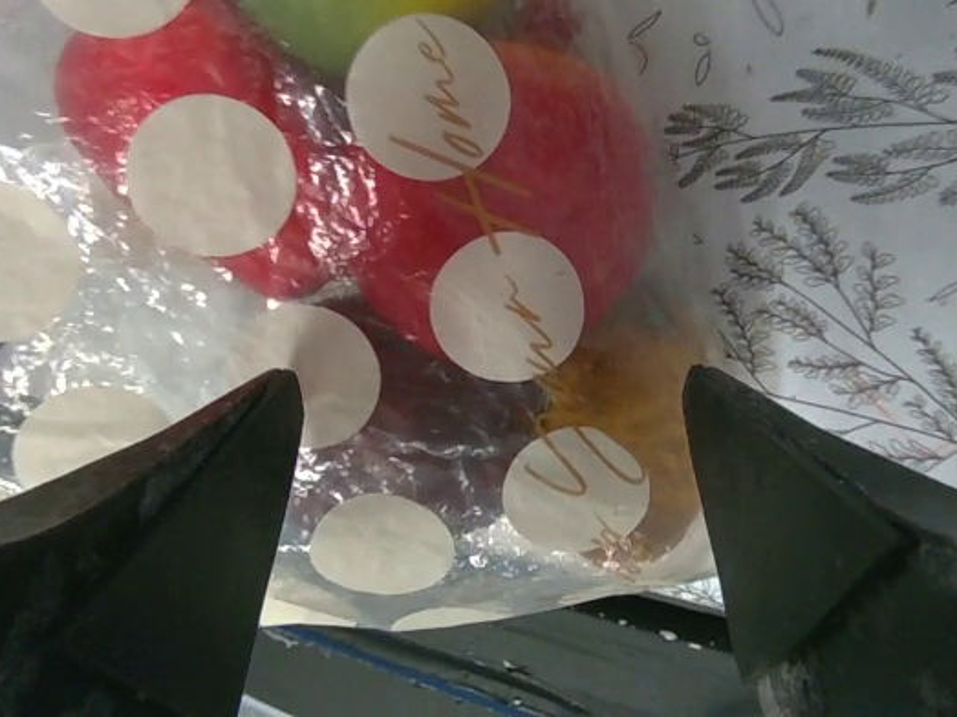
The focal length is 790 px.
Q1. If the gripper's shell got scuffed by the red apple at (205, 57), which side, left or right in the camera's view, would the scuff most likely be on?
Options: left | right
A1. left

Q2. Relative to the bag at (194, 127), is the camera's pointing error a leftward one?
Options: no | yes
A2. no

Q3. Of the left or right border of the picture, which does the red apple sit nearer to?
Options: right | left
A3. left

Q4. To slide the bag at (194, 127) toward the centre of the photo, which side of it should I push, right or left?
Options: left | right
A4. left

